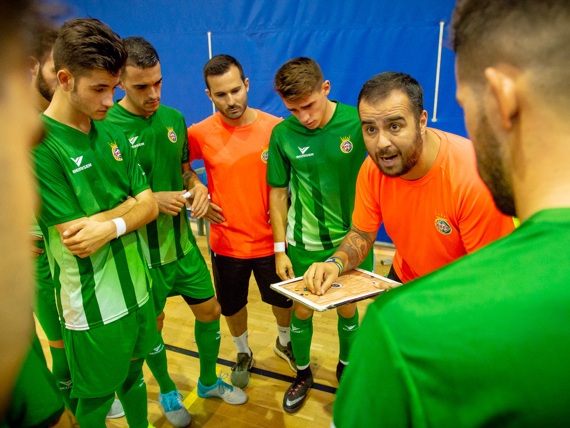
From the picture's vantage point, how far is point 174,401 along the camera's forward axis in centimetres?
270

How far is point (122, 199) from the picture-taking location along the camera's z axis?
2087 mm

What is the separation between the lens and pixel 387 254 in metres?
5.19

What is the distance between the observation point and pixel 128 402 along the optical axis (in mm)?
2297

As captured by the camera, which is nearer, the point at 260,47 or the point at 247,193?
the point at 247,193

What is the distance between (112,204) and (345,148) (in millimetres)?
1484

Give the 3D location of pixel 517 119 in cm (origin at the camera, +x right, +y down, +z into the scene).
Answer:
(36, -15, 63)

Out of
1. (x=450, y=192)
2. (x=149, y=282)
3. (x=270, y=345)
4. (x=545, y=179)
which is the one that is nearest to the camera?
(x=545, y=179)

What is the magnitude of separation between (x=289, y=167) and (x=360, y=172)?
0.65 meters

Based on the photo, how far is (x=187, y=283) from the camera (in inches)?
109

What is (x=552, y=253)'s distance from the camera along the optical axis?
501 mm

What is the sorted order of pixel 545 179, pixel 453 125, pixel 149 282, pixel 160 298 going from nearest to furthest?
pixel 545 179 < pixel 149 282 < pixel 160 298 < pixel 453 125

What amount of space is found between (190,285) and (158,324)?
41 centimetres

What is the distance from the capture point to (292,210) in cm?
294

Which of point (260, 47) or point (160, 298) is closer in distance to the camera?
point (160, 298)

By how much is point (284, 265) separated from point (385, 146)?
1.21 meters

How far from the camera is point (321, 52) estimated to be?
5019mm

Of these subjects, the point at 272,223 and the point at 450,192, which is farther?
the point at 272,223

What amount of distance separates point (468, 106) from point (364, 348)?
0.46 metres

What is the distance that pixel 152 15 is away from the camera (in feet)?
19.6

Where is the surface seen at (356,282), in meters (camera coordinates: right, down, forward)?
(0.37, 0.35, 2.12)

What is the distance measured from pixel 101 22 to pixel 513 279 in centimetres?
214

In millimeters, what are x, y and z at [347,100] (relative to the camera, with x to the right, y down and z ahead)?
(771, -1393, 5023)
